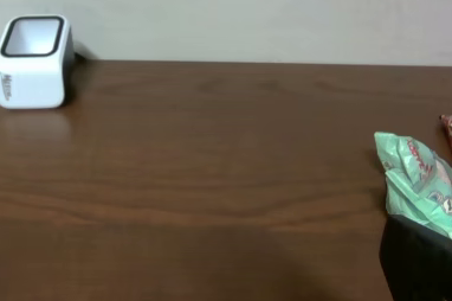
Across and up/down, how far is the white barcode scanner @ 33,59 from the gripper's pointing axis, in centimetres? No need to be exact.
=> 17 centimeters to the left and 5 centimeters down
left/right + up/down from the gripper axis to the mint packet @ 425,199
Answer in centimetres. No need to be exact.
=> 19 centimeters to the right and 10 centimeters down
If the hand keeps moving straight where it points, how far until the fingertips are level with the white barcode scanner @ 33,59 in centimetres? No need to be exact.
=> 37 centimeters
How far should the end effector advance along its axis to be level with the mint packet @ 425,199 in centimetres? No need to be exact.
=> 17 centimeters
